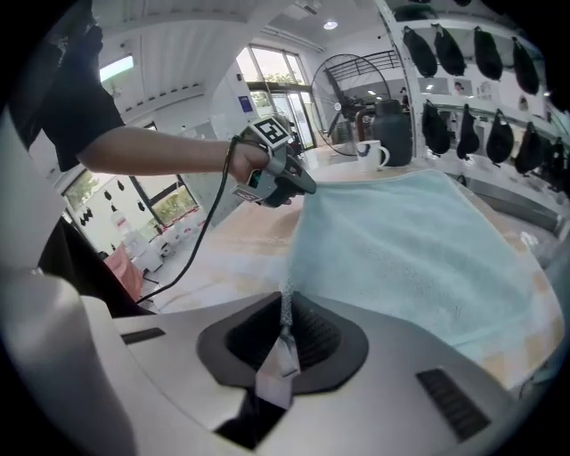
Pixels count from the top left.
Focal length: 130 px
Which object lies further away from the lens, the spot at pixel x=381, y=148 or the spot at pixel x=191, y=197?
The spot at pixel x=191, y=197.
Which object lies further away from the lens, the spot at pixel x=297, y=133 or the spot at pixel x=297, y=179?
The spot at pixel x=297, y=133.
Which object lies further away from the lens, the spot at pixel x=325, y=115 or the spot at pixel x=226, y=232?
The spot at pixel x=325, y=115.
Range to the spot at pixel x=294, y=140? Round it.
12 feet.
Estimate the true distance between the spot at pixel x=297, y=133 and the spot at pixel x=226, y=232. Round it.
15 feet.
